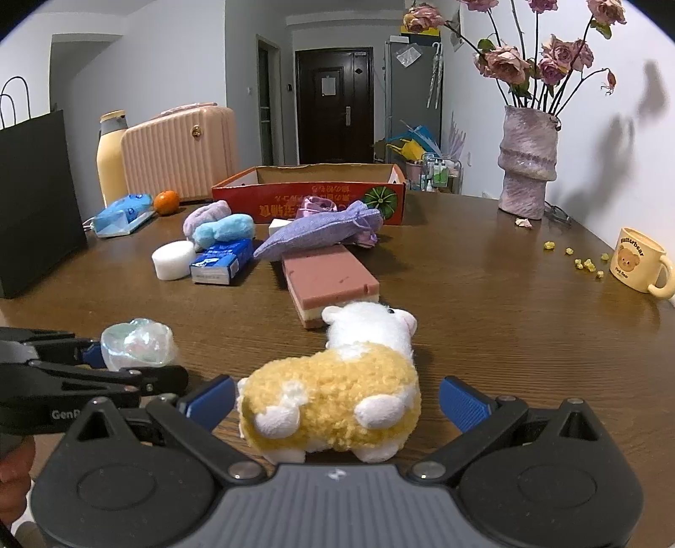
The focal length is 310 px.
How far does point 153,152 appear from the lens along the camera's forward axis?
606mm

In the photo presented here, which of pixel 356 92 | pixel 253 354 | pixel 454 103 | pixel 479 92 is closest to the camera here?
pixel 253 354

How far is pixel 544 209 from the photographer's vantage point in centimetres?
56.7

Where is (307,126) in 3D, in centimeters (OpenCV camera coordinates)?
(-48.1, -277.9, 433.4)

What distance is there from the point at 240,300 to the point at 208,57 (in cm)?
307.6

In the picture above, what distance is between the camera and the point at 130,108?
2.325 m

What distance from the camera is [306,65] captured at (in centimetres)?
375.1

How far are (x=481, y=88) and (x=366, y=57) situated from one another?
3.374m

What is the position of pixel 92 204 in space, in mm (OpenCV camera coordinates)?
(-3225, -1309, 3015)

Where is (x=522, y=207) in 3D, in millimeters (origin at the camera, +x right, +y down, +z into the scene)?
(388, -205, 561)

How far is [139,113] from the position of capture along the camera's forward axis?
236.2cm

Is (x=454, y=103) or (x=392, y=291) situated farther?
(x=454, y=103)

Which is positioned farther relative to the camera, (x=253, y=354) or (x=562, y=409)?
(x=253, y=354)

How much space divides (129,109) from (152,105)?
35.0 cm

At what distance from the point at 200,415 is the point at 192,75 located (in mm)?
3310

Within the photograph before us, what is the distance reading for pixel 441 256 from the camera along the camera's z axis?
0.396 metres

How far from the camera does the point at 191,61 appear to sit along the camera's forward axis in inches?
81.20

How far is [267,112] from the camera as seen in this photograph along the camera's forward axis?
3.457 metres

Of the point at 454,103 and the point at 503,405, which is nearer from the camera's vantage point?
the point at 503,405

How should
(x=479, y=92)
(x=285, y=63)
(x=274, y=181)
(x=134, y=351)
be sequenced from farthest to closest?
(x=285, y=63) → (x=479, y=92) → (x=274, y=181) → (x=134, y=351)

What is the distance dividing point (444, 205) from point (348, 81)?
451.1cm

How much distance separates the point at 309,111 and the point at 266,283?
191.56 inches

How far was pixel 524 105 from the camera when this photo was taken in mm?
467
